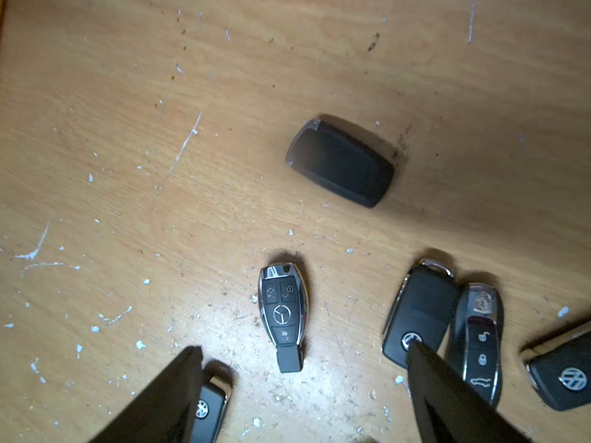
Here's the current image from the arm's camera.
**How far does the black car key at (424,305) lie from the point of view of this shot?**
Roughly 0.164 m

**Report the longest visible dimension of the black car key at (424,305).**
Roughly 0.067 m

